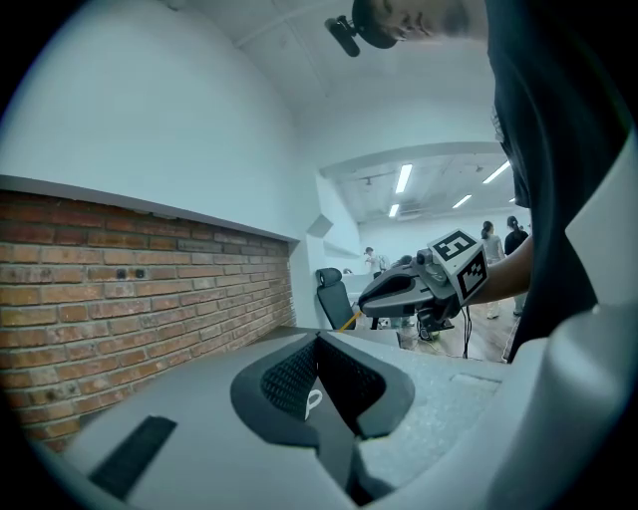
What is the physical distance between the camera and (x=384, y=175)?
3.280 metres

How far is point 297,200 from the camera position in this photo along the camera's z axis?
1314 mm

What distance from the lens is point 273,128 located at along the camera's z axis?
102.9 cm

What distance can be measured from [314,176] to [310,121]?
0.877m

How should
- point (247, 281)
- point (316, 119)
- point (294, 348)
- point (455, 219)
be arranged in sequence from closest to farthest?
point (294, 348), point (247, 281), point (316, 119), point (455, 219)

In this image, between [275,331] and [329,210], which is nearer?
[275,331]

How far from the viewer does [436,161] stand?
114.47 inches

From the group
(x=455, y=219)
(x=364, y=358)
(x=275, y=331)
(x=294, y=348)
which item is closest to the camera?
(x=364, y=358)

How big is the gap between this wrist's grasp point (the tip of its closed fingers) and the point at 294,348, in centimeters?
3.3

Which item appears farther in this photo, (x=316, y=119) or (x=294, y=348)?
(x=316, y=119)

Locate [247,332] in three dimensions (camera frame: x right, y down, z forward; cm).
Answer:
(-42.1, 44.9, 77.9)

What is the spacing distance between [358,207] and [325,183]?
382.3 cm

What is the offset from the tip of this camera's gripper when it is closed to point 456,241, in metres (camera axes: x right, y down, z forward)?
(0.194, -0.075, 0.068)

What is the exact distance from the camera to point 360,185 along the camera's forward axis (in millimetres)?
3701

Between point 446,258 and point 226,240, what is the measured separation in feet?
2.951

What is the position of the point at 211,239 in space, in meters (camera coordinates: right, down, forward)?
(-0.542, -0.082, 0.661)

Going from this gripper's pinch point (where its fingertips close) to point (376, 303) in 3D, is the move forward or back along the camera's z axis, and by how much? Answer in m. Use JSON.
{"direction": "forward", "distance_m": 0.101}

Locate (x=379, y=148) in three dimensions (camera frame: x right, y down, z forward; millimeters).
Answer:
(543, -976, 1147)

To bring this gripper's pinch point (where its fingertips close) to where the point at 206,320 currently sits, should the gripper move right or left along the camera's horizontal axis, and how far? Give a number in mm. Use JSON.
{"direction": "left", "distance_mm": 529}

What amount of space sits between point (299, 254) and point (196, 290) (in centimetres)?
84.5

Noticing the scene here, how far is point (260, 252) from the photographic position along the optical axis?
999mm

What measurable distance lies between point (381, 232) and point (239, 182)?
557.2cm

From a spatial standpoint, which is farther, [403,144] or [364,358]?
[403,144]

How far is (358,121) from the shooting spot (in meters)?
1.211

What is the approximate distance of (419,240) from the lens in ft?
16.770

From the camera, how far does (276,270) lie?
44.95 inches

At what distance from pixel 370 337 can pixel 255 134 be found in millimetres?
1475
